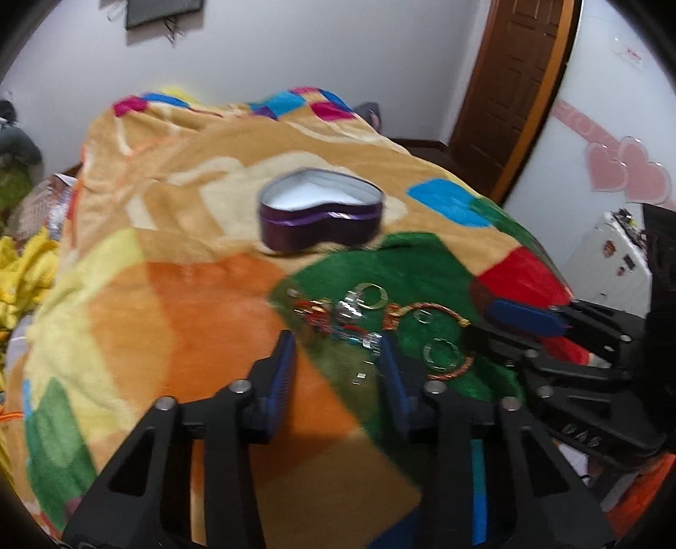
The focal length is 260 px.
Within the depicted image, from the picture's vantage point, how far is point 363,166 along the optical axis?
0.302 m

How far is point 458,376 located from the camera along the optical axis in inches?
5.19

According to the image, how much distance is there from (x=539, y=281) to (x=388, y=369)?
20.2 cm

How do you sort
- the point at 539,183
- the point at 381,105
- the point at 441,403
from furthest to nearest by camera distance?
the point at 381,105 > the point at 539,183 > the point at 441,403

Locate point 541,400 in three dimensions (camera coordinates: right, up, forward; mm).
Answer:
(80, -50, 69)

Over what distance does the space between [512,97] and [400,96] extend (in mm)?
826

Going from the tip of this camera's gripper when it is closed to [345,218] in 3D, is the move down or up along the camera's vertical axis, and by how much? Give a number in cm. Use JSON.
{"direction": "up", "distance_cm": 7.3}

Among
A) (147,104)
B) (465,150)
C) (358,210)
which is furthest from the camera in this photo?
(465,150)

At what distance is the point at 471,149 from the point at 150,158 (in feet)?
6.898

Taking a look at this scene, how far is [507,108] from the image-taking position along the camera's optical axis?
1260mm

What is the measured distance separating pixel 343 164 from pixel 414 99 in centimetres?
176.4

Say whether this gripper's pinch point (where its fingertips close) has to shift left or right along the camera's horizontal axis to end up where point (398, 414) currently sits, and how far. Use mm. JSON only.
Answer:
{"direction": "right", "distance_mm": 19}

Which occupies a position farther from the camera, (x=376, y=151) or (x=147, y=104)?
(x=147, y=104)

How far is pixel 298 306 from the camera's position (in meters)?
0.156

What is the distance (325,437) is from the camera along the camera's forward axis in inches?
3.85

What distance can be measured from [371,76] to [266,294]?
66.90 inches

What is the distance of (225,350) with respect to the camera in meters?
0.106

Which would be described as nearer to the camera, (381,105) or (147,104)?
(147,104)

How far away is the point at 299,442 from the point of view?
0.303 feet

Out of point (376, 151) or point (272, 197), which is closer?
point (272, 197)

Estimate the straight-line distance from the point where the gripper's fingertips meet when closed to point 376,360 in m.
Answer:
0.027

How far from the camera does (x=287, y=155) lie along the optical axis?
288 mm

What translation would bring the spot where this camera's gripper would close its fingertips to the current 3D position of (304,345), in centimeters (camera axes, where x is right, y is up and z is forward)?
(-1.8, -0.4, 0.3)

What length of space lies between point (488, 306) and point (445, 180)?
0.209m

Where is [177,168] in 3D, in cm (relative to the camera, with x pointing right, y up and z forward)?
(-19.2, 12.4, 24.9)

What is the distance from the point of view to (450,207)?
26.0cm

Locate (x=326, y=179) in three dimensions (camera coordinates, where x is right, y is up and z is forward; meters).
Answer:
(-0.011, 0.087, 0.233)
